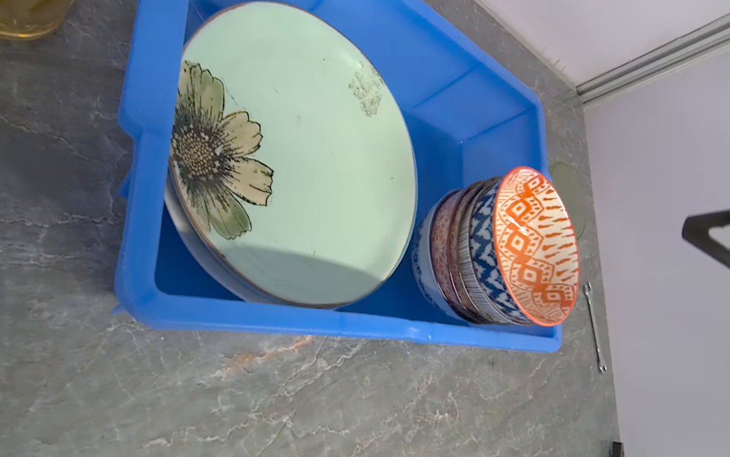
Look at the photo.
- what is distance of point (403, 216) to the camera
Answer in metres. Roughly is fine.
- 0.35 m.
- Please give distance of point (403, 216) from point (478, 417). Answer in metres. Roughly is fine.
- 0.24 m.
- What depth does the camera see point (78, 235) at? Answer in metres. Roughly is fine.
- 0.24 m.
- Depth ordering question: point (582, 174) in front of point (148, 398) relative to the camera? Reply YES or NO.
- NO.
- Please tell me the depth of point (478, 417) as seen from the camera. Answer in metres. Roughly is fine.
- 0.43 m.
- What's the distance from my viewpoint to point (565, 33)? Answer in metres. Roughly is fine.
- 0.72 m.
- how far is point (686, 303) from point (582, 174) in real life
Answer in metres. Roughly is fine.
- 0.25 m.
